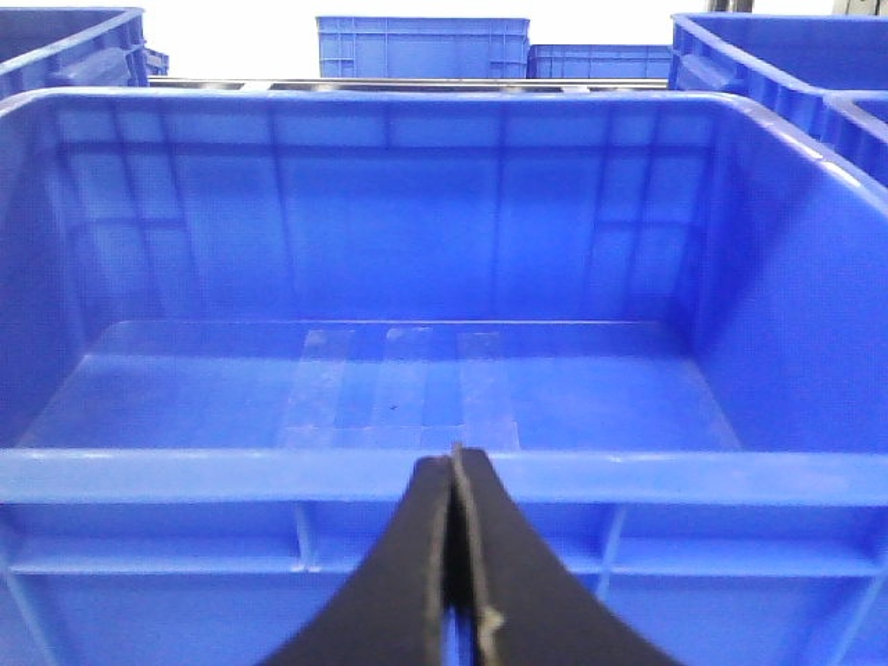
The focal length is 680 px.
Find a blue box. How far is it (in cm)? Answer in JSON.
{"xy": [763, 68], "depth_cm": 49.3}
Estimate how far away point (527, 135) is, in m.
0.418
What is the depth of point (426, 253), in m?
0.459
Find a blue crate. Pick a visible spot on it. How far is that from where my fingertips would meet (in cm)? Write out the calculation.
Where the fingertips would meet: at (457, 504), depth ≈ 11.7 cm
Blue crate: at (362, 47), depth ≈ 142.1 cm
Forward = object depth − fingertip depth = 142.1 − 11.7 = 130.4 cm
Right of the fingertips ≈ -16.2 cm
Down from the fingertips ≈ -58.9 cm
Distance = √(forward² + right² + down²) = √(130.4² + (-16.2)² + (-58.9)²) = 144.0 cm
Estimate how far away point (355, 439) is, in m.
0.391
